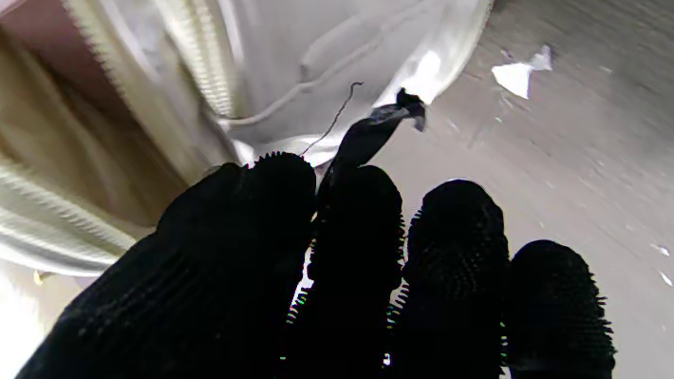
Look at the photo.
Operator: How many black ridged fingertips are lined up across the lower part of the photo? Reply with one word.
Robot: Four
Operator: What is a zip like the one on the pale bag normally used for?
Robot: opening and closing it
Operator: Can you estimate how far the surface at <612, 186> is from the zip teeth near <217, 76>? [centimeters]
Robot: 11.3
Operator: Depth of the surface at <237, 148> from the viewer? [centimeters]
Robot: 11.9
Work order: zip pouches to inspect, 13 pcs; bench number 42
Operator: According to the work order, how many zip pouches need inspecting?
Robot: 13 pcs
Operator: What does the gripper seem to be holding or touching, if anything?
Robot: a small twisted black strip
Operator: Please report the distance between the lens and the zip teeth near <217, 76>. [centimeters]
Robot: 10.7
